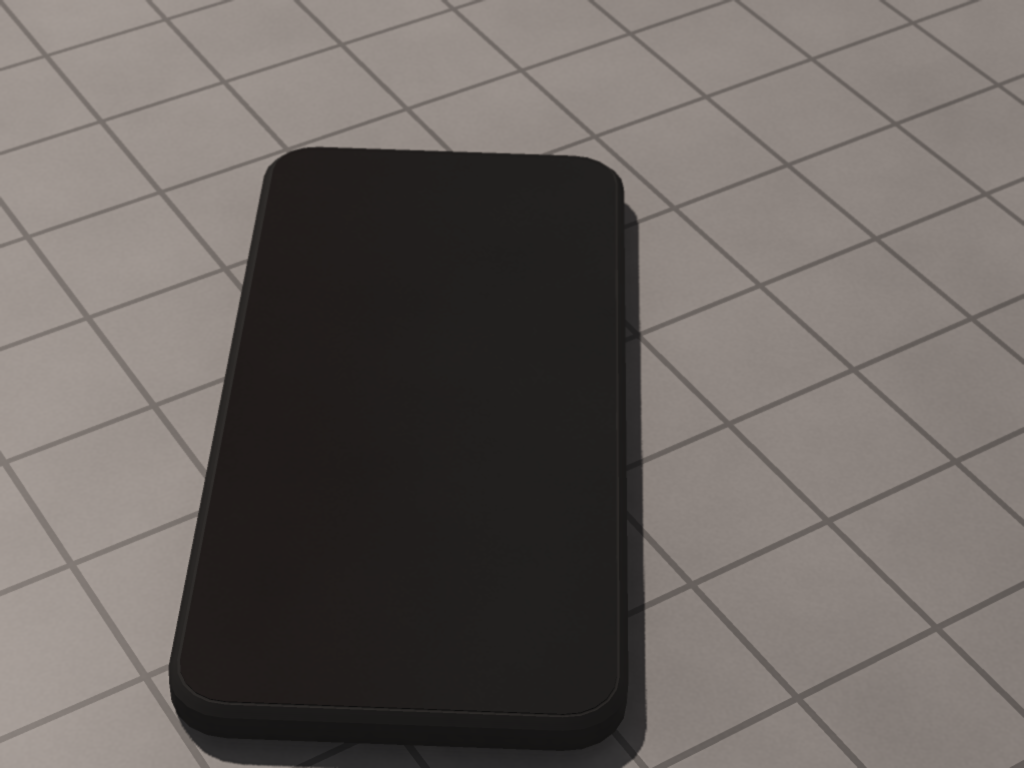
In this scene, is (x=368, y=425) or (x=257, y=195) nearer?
(x=368, y=425)

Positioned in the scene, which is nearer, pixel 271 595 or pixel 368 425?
pixel 271 595

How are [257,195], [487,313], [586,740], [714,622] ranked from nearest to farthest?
[586,740], [714,622], [487,313], [257,195]

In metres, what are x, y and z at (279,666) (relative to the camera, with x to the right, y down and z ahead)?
(-0.037, 0.045, 0.358)

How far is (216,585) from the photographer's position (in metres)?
0.371

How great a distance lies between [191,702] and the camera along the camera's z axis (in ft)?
1.161

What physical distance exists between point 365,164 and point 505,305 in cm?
5.3

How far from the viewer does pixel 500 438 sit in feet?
1.311

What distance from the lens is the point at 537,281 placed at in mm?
433

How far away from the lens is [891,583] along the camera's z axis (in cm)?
38.6

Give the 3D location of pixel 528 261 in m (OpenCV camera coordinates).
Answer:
(0.003, -0.024, 0.438)

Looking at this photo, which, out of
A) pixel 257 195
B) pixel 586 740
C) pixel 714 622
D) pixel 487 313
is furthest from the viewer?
pixel 257 195

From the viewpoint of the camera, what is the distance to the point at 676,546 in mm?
392

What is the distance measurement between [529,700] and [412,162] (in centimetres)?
14.6

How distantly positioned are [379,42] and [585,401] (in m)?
0.138

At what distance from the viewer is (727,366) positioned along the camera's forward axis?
0.428 meters

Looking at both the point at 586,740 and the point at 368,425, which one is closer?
the point at 586,740

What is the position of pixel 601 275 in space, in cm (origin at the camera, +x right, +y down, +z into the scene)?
(1.7, -2.1, 43.5)

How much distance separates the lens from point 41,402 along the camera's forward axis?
41.6cm

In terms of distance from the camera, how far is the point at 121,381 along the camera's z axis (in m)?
0.421

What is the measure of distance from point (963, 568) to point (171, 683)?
0.138m

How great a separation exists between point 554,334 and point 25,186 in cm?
12.3

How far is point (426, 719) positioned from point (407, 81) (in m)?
0.190
